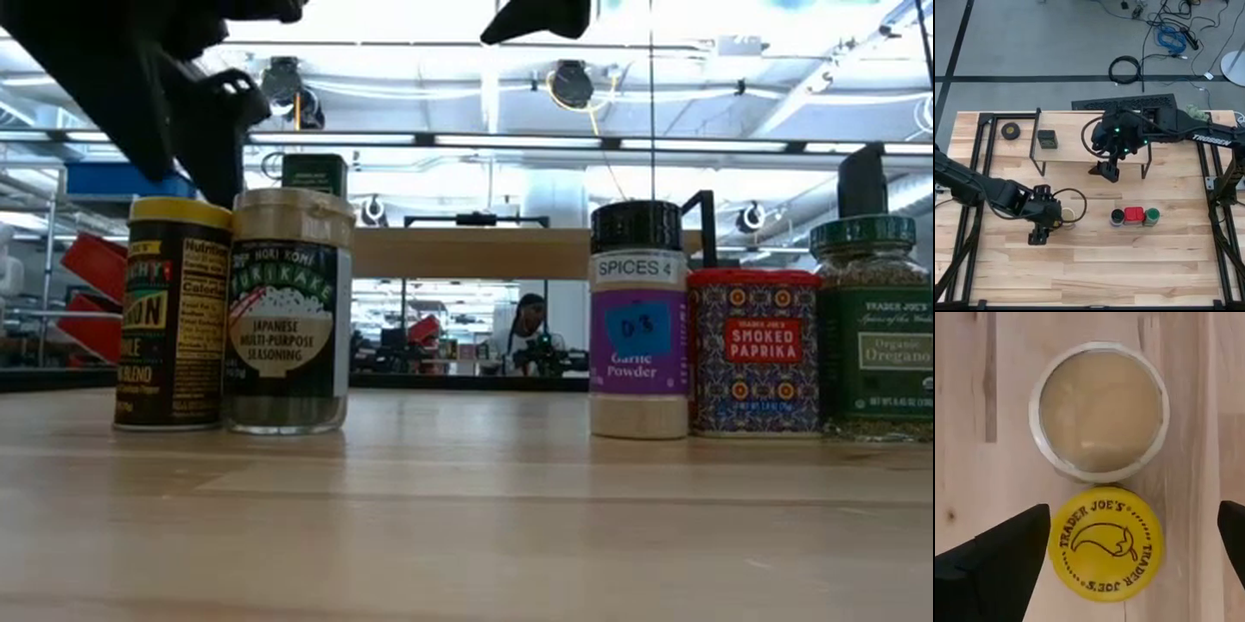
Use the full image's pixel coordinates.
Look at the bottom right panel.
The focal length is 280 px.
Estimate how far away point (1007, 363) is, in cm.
22.7
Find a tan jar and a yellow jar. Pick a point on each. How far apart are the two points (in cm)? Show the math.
Tan jar: at (1100, 409), depth ≈ 11.5 cm
Yellow jar: at (1105, 542), depth ≈ 11.2 cm
Difference across the image ≈ 5.4 cm
Depth difference = 11.5 − 11.2 = 0.3 cm
Straight-line distance = √(difference across the image² + depth difference²) = √(5.4² + 0.3²) = 5.4 cm
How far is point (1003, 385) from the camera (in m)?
0.226
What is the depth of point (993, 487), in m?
0.224
